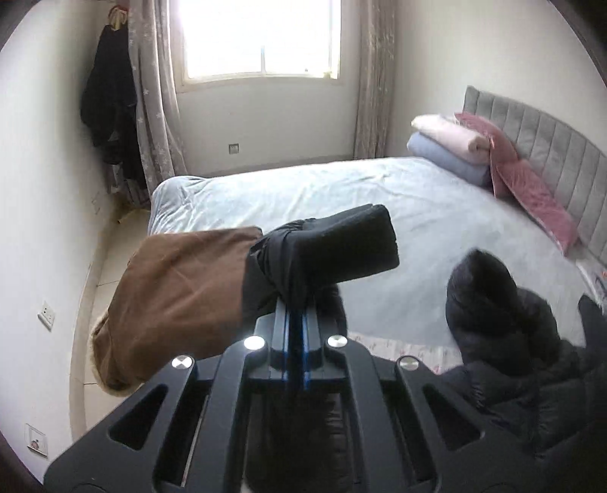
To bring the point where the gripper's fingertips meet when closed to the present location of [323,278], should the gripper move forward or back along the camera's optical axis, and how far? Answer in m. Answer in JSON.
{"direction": "back", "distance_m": 0.023}

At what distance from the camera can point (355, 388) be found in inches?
2.16

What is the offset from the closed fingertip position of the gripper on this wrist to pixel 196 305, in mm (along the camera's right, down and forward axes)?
(-140, 56, 170)

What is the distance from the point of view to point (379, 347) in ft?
1.133

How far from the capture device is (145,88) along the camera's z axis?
94.1 cm

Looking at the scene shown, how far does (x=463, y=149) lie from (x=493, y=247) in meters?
0.661

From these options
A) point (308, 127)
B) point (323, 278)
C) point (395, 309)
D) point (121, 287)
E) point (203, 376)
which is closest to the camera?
point (203, 376)

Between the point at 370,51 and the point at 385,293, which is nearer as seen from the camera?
the point at 385,293

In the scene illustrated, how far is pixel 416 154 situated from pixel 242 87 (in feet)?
4.484

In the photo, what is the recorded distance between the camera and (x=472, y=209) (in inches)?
30.40

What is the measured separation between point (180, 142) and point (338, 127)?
4.579 ft

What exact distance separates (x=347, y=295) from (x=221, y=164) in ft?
5.457

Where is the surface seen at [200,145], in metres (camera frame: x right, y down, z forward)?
(-0.740, -0.748, 1.599)

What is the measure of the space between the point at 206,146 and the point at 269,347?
186.5 cm

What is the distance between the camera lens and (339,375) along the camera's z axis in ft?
0.217

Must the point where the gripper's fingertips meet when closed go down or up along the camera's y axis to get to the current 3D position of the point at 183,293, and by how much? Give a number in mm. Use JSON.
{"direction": "down", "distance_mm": 44}

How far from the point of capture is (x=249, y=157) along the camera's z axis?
1.820 metres

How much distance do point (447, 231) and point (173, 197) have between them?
0.893 meters

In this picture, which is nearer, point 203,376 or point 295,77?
point 203,376

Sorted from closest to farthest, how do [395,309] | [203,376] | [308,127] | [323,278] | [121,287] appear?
[203,376] → [323,278] → [121,287] → [395,309] → [308,127]

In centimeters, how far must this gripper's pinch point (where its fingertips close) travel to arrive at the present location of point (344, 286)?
34.6

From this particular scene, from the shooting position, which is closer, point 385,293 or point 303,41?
point 385,293

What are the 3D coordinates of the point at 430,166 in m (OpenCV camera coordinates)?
(0.809, -0.448, 1.174)

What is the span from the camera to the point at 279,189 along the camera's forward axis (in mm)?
802

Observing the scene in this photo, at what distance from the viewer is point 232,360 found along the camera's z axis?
6.7cm

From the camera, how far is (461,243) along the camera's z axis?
1.900 ft

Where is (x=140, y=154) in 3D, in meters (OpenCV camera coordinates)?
(-0.981, -0.549, 1.164)
